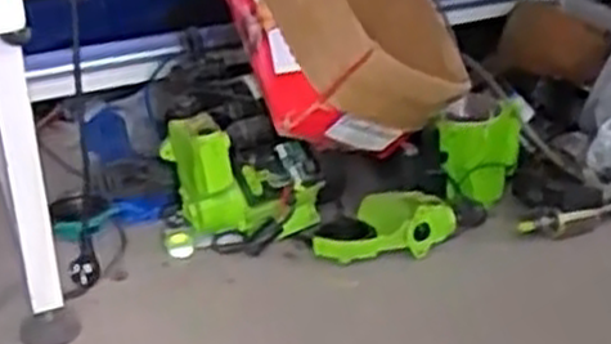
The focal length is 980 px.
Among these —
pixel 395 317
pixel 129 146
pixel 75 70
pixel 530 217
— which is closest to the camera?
pixel 395 317

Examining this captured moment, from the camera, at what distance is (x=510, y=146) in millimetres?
1461

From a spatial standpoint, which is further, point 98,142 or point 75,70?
point 98,142

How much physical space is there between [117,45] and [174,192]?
276 millimetres

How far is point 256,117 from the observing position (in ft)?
4.463

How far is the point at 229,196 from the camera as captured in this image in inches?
55.39

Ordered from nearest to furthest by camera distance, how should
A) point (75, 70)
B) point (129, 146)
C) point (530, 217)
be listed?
point (530, 217), point (75, 70), point (129, 146)

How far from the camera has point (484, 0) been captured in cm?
175.5

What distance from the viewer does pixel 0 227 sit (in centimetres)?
147.6

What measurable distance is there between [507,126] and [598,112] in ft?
0.512

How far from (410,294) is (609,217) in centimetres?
32.5

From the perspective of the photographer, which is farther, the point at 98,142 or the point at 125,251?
the point at 98,142

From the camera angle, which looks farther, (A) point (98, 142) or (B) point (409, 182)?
(A) point (98, 142)

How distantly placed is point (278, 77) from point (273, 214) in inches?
8.05

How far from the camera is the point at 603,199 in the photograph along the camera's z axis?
4.667 feet

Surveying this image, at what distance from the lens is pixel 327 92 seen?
50.26 inches

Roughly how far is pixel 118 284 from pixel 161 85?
0.434 metres

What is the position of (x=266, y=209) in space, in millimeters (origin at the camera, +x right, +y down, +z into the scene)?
(-55, 54, 1414)

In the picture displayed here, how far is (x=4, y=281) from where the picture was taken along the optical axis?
137.4cm

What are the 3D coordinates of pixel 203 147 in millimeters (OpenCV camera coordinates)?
(-141, -34, 1367)

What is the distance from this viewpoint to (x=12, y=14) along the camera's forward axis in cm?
105.6

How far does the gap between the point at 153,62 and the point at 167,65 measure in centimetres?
2.4

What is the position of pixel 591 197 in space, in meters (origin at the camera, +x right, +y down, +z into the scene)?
(0.411, 0.037, 1.418)
